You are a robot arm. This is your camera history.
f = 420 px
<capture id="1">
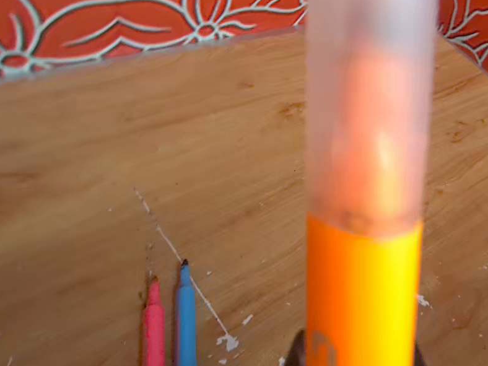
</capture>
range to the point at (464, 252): 16.6 inches
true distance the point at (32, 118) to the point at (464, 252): 18.9 inches
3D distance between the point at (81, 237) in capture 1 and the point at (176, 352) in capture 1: 5.3 inches
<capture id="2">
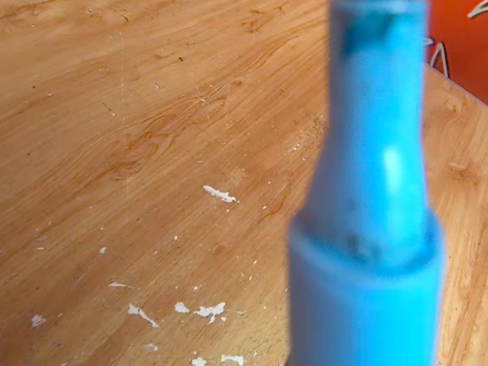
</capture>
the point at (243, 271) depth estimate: 13.3 inches
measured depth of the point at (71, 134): 14.8 inches
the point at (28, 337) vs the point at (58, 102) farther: The point at (58, 102)
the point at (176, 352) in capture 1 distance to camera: 14.1 inches
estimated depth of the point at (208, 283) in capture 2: 12.9 inches
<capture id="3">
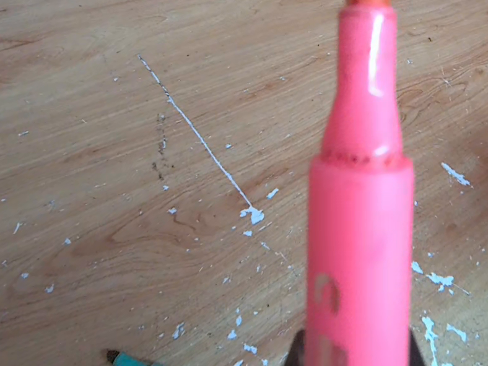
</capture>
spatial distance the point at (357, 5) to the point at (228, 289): 10.2 inches
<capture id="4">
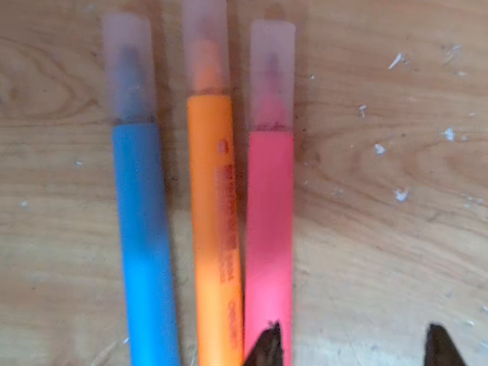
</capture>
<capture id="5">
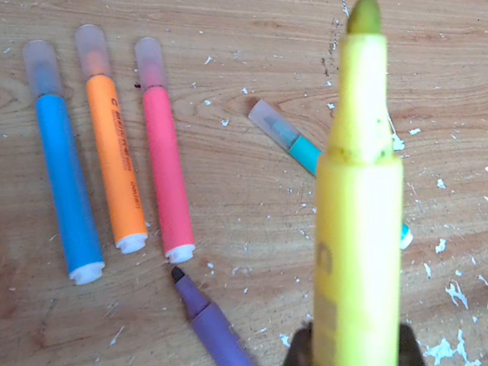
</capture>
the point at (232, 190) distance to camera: 10.7 inches
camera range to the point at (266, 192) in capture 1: 18.1 inches
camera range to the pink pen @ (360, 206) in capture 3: 2.0 inches
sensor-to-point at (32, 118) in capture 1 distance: 19.8 inches
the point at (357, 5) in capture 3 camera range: 2.0 inches
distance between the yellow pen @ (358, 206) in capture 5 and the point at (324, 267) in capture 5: 0.4 inches
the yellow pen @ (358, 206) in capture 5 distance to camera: 2.6 inches
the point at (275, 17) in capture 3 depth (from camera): 16.5 inches
